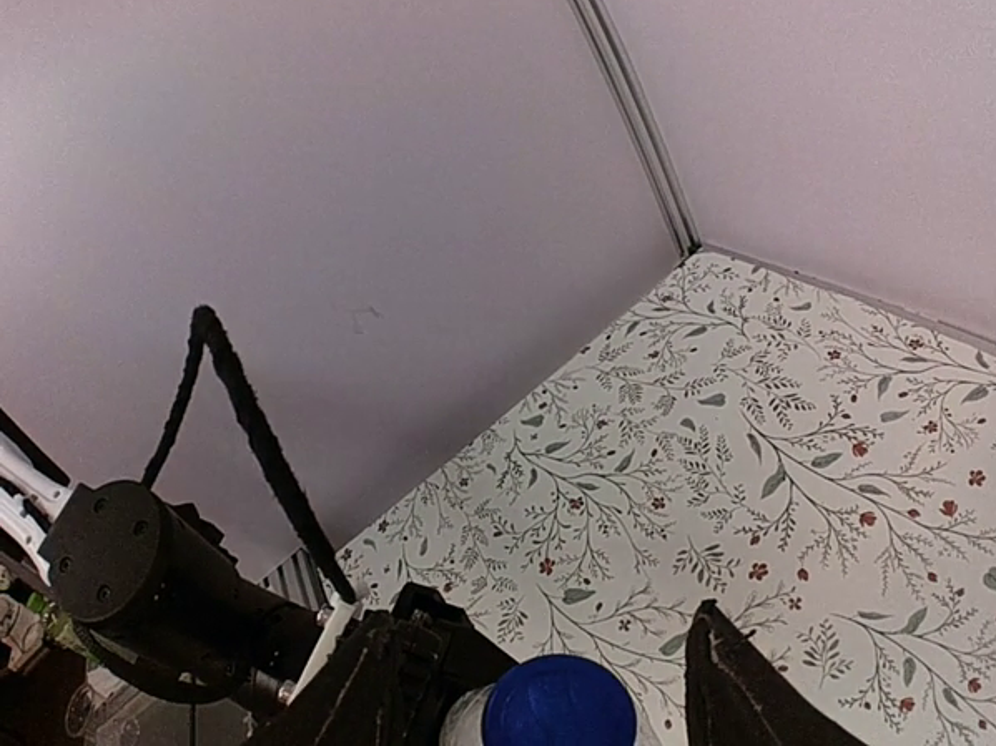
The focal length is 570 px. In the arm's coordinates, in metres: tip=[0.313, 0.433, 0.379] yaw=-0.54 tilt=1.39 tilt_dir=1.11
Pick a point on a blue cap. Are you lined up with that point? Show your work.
Blue cap: pixel (559, 706)
Going straight down, the gripper lands at: (558, 646)
Offset right in the image ≈ -0.001 m
Offset up in the image ≈ -0.012 m
Image right, in the arm's axes = (cos(yaw), sin(yaw)) = (cos(-0.54), sin(-0.54)) = (0.858, -0.514)
Image up, in the arm's axes = (-sin(yaw), cos(yaw)) = (0.514, 0.858)
Move = offset right × image right + offset up × image up = -0.001 × (0.858, -0.514) + (-0.012) × (0.514, 0.858) = (-0.007, -0.010) m
New position = tip + move = (0.313, 0.433) + (-0.007, -0.010) = (0.306, 0.423) m
Distance to move = √((-0.007)² + (-0.010)²) = 0.012 m
Lined up (within 0.02 m)? 0.012 < 0.02, so yes
